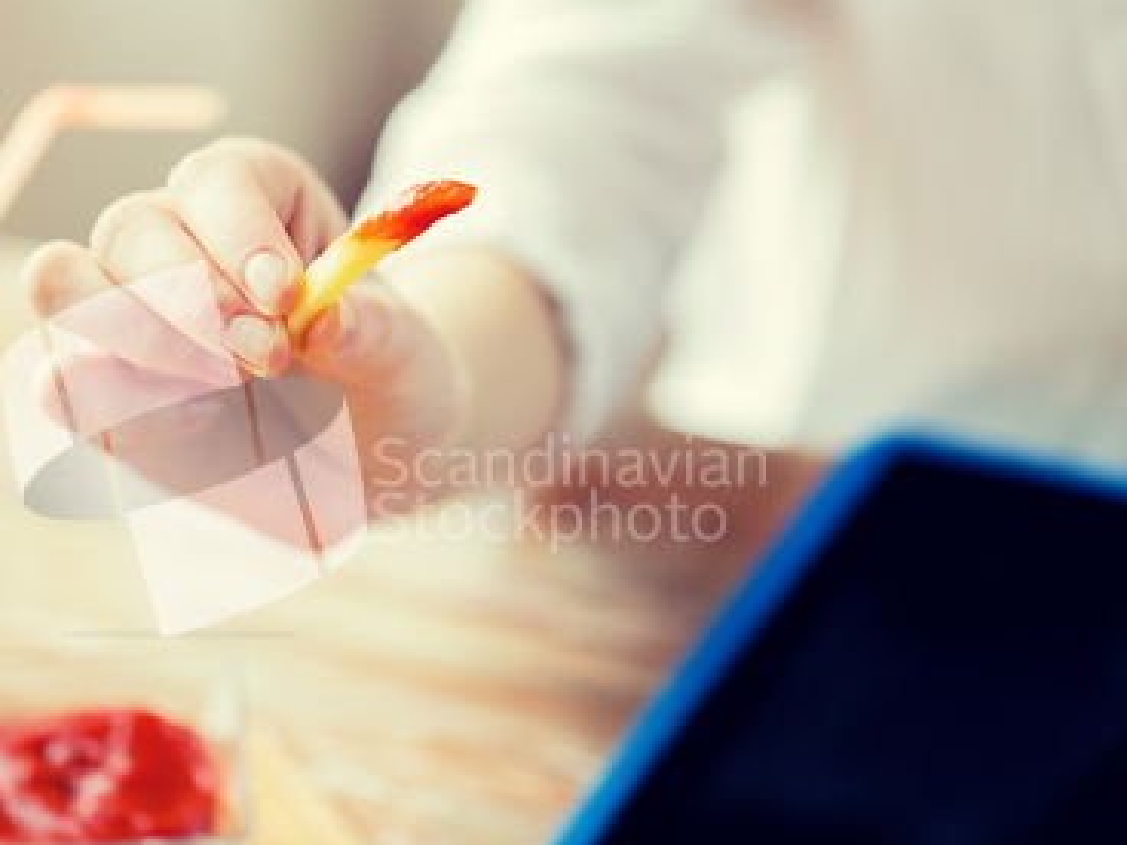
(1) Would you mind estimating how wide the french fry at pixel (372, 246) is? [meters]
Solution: 0.007 m.
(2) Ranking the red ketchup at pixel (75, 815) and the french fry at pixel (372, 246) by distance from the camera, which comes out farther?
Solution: The red ketchup.
